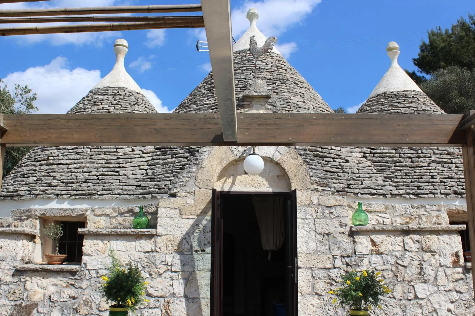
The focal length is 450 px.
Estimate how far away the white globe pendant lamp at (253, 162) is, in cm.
574.2
